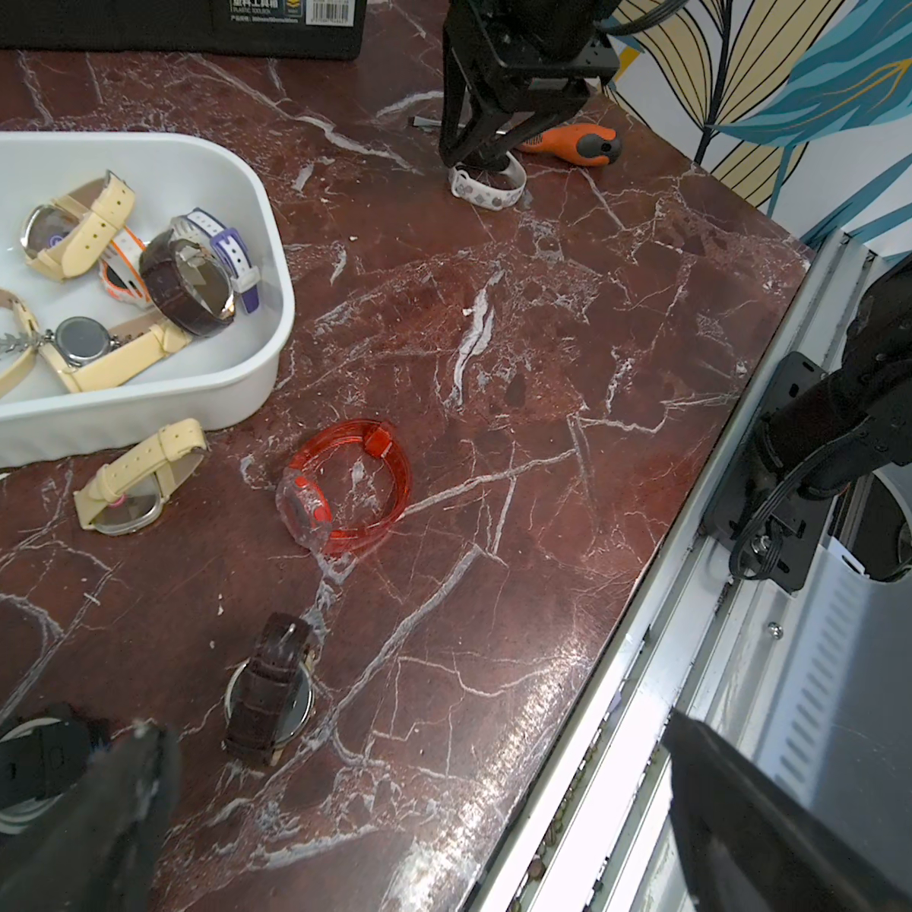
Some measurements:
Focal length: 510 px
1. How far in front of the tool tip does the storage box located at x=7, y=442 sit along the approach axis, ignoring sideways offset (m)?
About 0.152 metres
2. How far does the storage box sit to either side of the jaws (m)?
0.192 metres to the left
